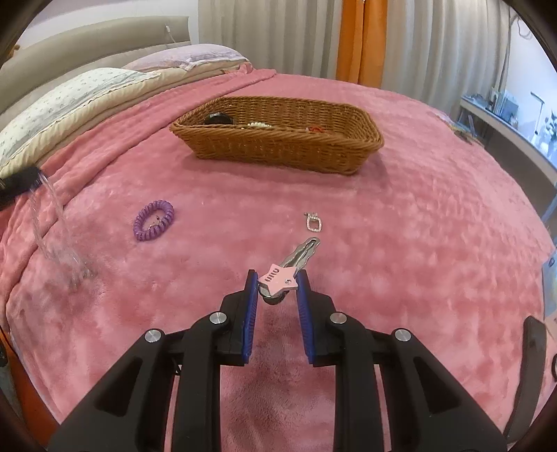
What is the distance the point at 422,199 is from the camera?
0.237 meters

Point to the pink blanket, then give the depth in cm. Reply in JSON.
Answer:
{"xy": [417, 243], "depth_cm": 18.5}

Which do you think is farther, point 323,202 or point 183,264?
point 323,202

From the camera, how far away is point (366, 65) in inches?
53.22

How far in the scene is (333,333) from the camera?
0.241 ft

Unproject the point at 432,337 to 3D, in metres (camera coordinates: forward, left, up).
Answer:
(0.118, -0.121, -0.087)

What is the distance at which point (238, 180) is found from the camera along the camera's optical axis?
253mm

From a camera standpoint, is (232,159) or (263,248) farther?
(232,159)

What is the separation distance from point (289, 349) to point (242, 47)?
2273 mm

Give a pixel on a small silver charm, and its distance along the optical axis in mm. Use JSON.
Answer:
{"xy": [313, 222], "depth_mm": 204}

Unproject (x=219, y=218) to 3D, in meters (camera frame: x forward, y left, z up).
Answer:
(0.205, 0.057, 0.007)

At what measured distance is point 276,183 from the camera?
0.817 feet

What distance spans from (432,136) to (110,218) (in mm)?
734

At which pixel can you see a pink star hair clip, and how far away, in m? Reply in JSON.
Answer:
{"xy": [279, 280], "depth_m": 0.120}

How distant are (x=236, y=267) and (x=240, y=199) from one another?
0.288ft

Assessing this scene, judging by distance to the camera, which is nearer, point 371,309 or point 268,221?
point 371,309

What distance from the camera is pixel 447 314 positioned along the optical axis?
0.425 ft

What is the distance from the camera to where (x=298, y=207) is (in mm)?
218

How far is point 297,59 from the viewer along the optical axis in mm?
1480

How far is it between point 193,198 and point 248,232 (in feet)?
0.279

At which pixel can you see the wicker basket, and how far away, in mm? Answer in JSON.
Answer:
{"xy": [279, 146], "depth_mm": 246}

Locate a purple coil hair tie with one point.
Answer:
(154, 224)
